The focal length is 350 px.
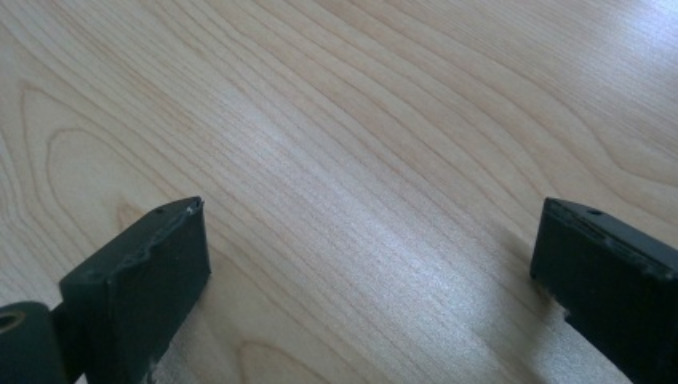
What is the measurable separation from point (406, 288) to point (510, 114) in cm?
7.4

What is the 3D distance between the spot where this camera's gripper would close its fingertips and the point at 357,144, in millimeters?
23

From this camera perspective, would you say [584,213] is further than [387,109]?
No

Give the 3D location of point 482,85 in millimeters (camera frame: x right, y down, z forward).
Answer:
(53, -39, 128)

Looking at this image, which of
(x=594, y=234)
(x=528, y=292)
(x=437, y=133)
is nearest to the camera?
(x=594, y=234)

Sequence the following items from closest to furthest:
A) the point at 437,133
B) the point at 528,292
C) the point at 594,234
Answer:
the point at 594,234
the point at 528,292
the point at 437,133

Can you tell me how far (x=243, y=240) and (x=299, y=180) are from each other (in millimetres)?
25

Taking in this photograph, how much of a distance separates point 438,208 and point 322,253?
3.8 cm

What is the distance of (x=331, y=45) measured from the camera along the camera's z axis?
0.454ft

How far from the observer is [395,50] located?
0.14 m

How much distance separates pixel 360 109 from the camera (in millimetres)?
124

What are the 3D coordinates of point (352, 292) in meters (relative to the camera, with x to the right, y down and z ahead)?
(0.004, 0.028, 0.095)

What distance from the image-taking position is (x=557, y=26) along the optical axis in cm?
14.3

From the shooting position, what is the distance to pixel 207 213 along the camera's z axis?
4.18 inches

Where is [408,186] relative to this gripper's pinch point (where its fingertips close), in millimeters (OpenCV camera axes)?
(13, -8, -2)

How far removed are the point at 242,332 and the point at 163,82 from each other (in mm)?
96

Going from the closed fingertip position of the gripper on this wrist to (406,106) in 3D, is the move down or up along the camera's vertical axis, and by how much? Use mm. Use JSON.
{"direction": "up", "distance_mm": 37}

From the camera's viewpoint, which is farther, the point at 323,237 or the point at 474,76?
the point at 474,76

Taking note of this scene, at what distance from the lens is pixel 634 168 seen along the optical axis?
112mm

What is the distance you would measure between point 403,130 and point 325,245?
0.05 meters

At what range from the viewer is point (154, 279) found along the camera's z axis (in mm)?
64

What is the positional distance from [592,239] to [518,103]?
0.237ft

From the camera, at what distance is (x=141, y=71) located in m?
0.13

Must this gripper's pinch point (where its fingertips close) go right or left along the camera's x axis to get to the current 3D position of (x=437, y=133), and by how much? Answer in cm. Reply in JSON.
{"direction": "right", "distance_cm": 2.5}

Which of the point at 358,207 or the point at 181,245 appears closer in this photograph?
the point at 181,245

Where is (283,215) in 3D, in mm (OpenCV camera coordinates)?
(-17, 7, 106)

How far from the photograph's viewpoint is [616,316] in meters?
0.06
